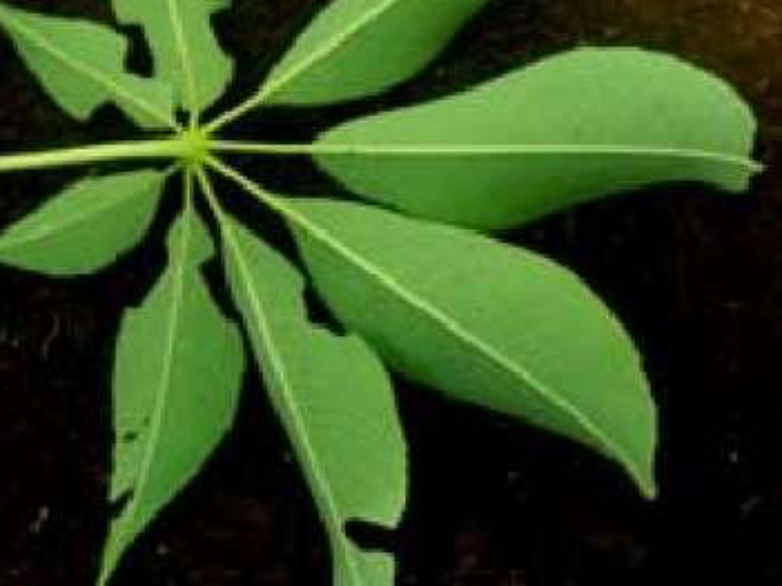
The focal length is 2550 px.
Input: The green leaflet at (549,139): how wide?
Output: 1.8 cm
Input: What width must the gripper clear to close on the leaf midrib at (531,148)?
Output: 0.1 cm
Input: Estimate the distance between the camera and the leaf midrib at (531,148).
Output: 31.0 cm
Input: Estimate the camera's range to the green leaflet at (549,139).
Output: 31.0 cm
